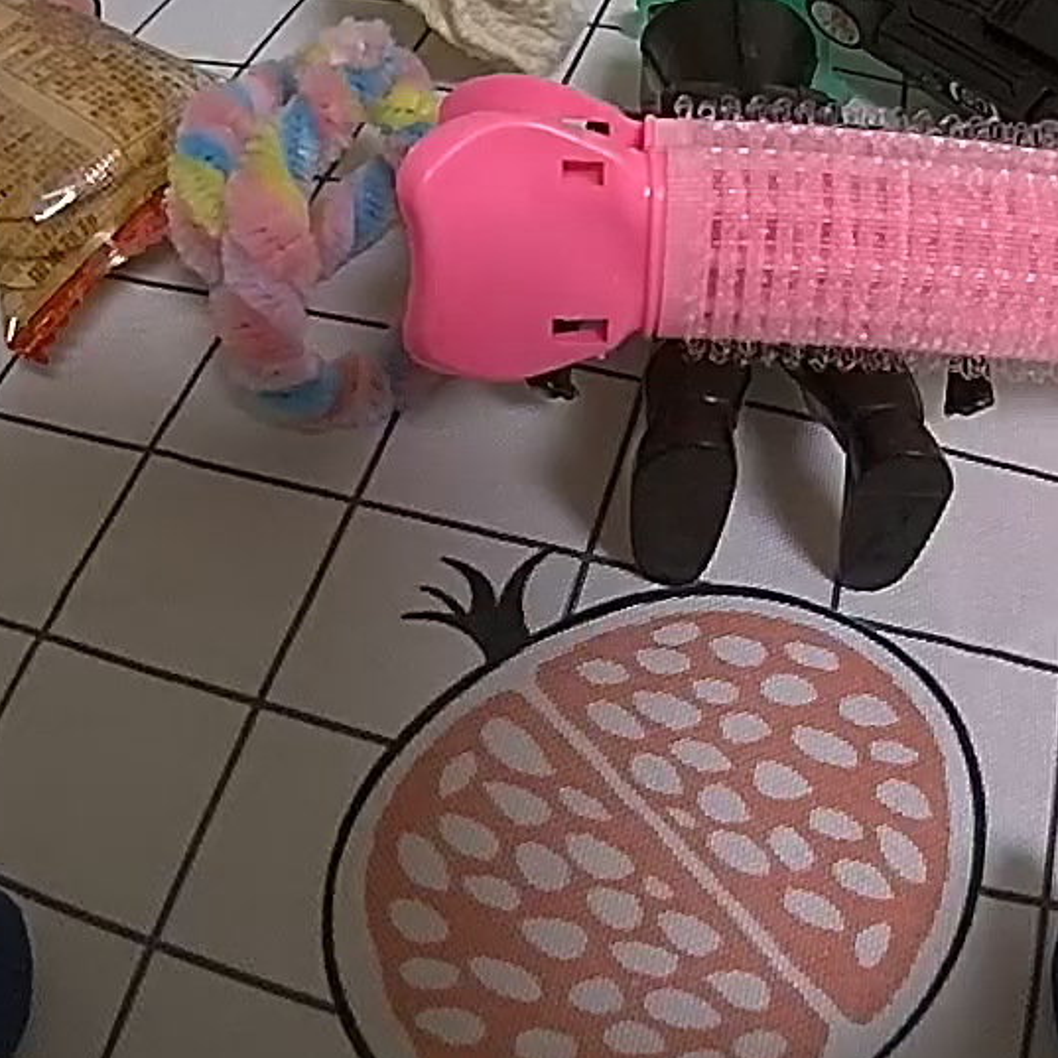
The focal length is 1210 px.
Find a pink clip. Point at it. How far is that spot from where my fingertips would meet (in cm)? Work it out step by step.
Where the fingertips would meet: pixel (533, 863), depth ≈ 13.1 cm
Pink clip: pixel (523, 201), depth ≈ 11.1 cm
Forward = object depth - fingertip depth = 11.1 - 13.1 = -2.0 cm
Right of the fingertips ≈ -0.1 cm
Down from the fingertips ≈ -6.7 cm
Distance = √(forward² + right² + down²) = √((-2.0)² + (-0.1)² + (-6.7)²) = 7.0 cm
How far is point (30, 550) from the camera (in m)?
0.14
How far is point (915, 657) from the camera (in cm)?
13.3
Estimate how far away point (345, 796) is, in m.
0.12
